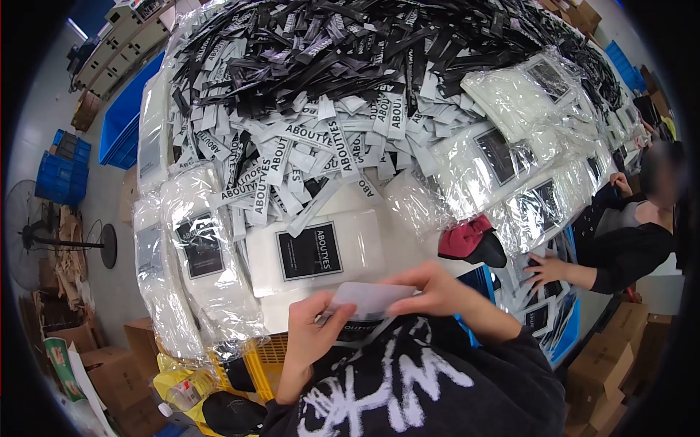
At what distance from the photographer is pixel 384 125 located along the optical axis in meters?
0.307

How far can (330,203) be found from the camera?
1.262 ft

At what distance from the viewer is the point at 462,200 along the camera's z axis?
306mm

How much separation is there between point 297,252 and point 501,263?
0.360 metres

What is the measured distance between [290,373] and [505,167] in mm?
443

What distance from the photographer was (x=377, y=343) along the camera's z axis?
0.300 metres

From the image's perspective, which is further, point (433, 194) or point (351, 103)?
point (433, 194)

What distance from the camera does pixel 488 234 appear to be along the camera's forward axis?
34.6cm

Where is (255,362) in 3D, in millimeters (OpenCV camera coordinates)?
(-224, 343, 419)

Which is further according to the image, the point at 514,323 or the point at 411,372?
the point at 514,323

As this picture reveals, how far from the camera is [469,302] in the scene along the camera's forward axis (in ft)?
0.805

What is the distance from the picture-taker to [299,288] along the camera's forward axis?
1.182 feet

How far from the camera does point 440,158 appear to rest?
310 mm

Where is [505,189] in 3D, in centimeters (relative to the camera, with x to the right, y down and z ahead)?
(24.1, -4.5, 28.5)

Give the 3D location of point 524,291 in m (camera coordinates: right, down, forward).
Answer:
(0.486, 0.201, 0.458)

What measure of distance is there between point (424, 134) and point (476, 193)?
0.118m

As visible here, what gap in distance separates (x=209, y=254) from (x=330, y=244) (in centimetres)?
21.1

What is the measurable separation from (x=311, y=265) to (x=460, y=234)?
25.2 centimetres

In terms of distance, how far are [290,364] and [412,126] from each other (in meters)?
0.385

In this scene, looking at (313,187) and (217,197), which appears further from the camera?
(313,187)

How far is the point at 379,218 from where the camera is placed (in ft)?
1.230
